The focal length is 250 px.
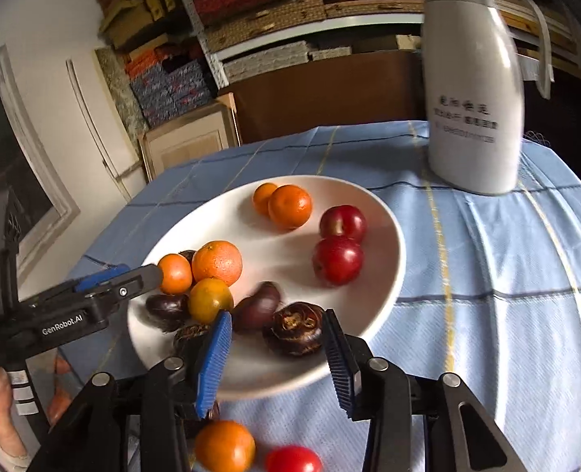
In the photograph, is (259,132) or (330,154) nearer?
(330,154)

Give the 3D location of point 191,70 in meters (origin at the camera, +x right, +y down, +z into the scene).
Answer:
(-0.498, -0.877, 1.049)

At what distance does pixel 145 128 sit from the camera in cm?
130.3

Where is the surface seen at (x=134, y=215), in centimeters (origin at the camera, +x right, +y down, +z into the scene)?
(-32.2, -4.7, 45.5)

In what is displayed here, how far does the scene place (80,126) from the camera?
2.927ft

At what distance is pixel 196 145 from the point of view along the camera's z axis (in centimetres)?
115.8

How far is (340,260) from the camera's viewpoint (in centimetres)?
17.9

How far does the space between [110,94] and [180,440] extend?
1651 millimetres

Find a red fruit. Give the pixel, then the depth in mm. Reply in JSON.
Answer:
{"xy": [294, 466], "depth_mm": 92}

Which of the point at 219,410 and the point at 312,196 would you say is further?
the point at 312,196

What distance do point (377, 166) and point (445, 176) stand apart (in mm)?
103

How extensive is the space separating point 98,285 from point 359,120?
1075mm

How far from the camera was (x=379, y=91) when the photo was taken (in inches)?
34.09

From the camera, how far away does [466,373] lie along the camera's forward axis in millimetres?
119

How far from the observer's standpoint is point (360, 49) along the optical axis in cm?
86.0

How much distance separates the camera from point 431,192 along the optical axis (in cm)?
27.3

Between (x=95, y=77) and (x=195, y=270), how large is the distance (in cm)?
153.1

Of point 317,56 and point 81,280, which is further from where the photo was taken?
point 317,56
